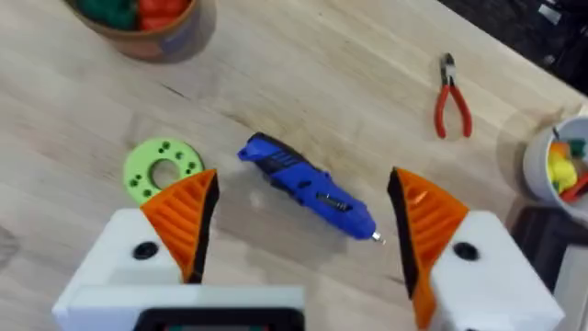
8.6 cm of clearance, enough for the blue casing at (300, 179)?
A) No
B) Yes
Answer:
B
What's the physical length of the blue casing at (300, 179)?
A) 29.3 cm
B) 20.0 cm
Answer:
B
